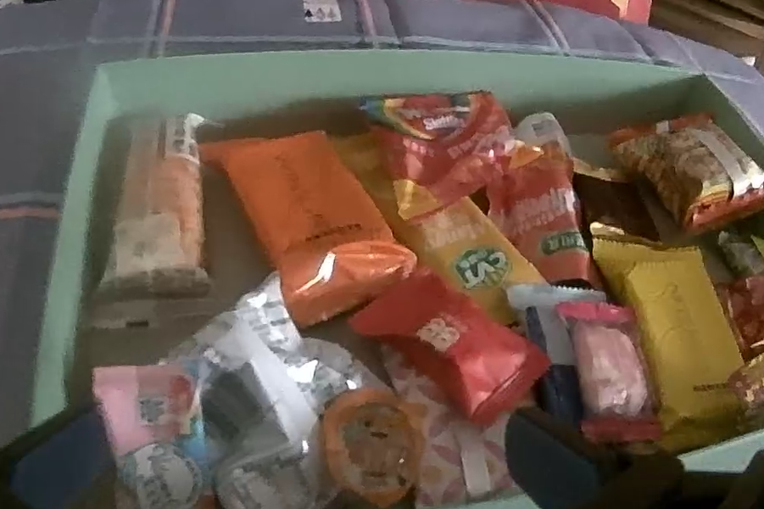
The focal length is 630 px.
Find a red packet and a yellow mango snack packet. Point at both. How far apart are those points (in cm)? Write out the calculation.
Red packet: pixel (485, 366), depth ≈ 23.1 cm
Yellow mango snack packet: pixel (692, 350), depth ≈ 24.7 cm
Difference in the image plane ≈ 11.0 cm
Depth difference = 24.7 - 23.1 = 1.6 cm
Distance = sqrt(difference in the image plane^2 + depth difference^2) = sqrt(11.0^2 + 1.6^2) = 11.1 cm
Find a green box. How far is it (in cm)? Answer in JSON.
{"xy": [593, 94], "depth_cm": 35.6}
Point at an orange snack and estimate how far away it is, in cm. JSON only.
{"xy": [325, 236], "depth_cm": 28.0}
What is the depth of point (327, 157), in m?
0.314
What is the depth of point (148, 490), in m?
0.202
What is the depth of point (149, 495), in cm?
20.2
